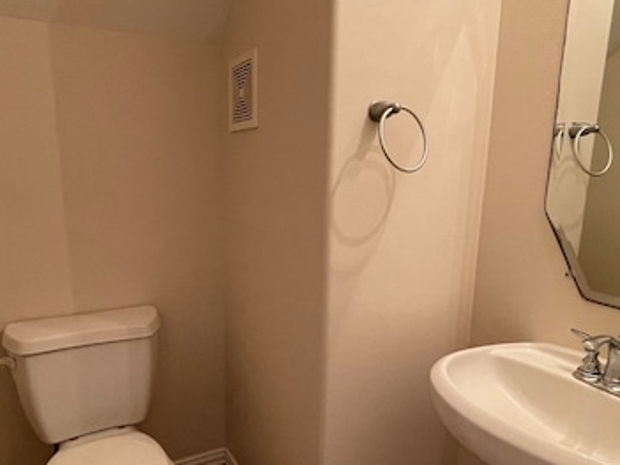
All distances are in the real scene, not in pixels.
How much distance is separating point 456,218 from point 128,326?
1.06m

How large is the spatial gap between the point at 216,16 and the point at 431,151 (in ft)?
2.84

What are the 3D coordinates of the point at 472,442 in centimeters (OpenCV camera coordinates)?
(30, 39, 83)

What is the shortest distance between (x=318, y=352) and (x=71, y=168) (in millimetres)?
992

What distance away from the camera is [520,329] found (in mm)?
1224

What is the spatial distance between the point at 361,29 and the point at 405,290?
25.0 inches

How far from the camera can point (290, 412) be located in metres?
1.33

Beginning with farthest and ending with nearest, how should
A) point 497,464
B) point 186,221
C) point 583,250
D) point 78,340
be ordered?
1. point 186,221
2. point 78,340
3. point 583,250
4. point 497,464

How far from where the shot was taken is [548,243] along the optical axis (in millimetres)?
1154

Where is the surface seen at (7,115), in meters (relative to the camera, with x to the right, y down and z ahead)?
(-0.89, -0.34, 1.43)

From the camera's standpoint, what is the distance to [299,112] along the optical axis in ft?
3.84

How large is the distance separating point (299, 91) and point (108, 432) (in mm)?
1202

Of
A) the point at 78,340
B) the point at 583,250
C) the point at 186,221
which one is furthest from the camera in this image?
the point at 186,221

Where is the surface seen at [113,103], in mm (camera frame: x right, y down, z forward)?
(-628, -408, 1550)

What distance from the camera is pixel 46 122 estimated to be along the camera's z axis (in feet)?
4.83

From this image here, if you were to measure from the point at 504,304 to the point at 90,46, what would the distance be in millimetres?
1451

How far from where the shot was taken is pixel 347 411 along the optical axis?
3.89ft

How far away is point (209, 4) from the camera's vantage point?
153 cm

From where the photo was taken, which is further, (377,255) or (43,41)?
(43,41)

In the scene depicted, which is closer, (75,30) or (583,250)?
(583,250)

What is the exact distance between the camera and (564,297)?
3.69ft

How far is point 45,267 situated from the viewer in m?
1.52
